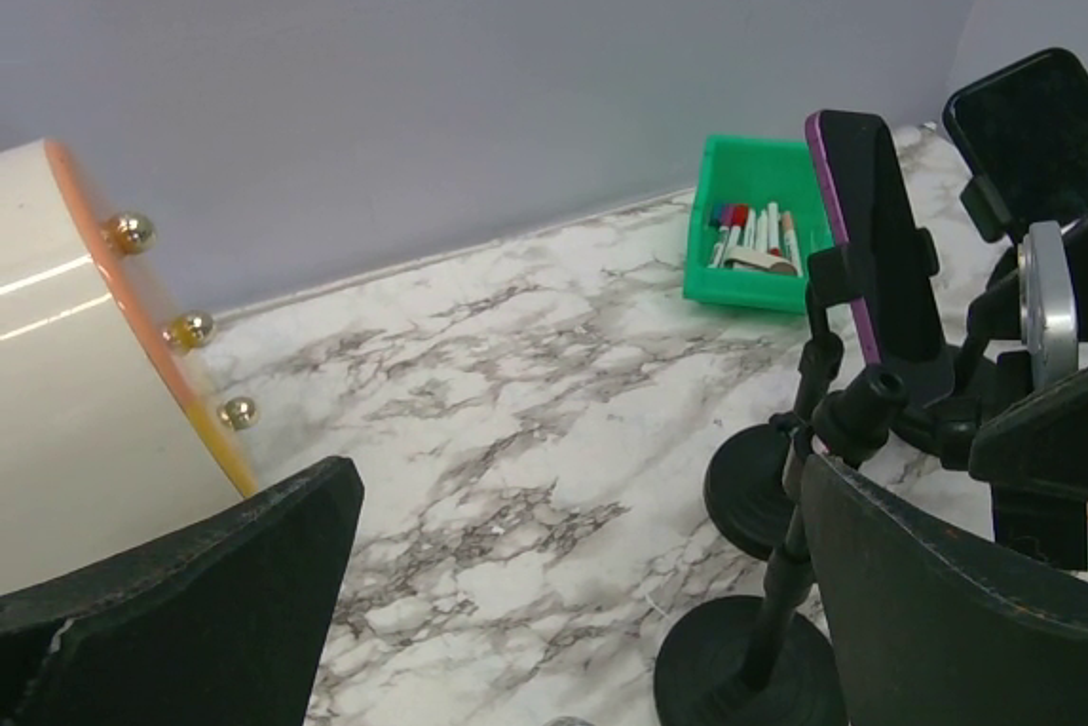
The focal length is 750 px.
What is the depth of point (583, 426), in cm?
57.3
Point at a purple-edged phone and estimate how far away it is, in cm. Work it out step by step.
Pixel: (897, 318)
Edges: (845, 113), (921, 405)
Size in the image = √((921 − 845)² + (405 − 113)²) = 302 px
Real size ≈ 14.3 cm
Distance = focal length × real size / size in the image = 750 × 14.3 / 302 = 35.5 cm
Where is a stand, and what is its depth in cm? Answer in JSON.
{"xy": [749, 702], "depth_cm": 41.4}
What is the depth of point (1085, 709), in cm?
6.0
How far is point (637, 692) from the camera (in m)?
0.435
